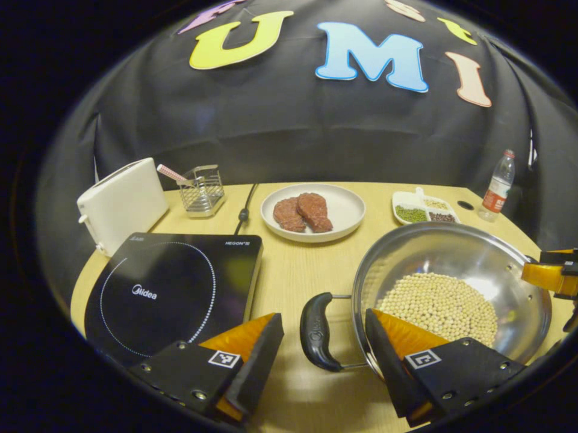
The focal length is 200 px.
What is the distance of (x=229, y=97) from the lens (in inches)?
17.55

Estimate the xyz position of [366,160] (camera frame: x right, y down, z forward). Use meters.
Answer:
(0.236, -0.200, 0.540)

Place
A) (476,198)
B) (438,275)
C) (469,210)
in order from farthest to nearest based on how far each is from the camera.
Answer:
(476,198) > (469,210) > (438,275)

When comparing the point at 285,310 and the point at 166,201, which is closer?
the point at 285,310

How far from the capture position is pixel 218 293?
0.187 metres

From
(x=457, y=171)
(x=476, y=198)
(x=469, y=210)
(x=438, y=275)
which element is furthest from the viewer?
(x=457, y=171)

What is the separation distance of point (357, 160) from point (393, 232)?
406 millimetres

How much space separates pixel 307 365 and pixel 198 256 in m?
0.206

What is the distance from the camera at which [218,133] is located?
1.683 ft

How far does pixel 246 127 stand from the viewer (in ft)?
1.654

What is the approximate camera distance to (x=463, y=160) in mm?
473

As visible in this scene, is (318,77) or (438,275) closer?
(438,275)

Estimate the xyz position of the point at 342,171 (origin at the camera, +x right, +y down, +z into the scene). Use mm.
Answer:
(164, -163, 568)

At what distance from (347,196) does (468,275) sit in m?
0.324

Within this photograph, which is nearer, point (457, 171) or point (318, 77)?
point (318, 77)

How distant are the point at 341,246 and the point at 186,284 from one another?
252mm

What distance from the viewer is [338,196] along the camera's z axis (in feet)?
1.485

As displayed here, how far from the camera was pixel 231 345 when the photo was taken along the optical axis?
0.307ft

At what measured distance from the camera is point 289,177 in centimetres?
59.3

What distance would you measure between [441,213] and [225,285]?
46.5 centimetres

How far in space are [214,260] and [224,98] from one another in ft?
1.687

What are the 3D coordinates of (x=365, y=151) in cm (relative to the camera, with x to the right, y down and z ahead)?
(22.4, -23.0, 52.3)

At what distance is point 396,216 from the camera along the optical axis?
353 mm
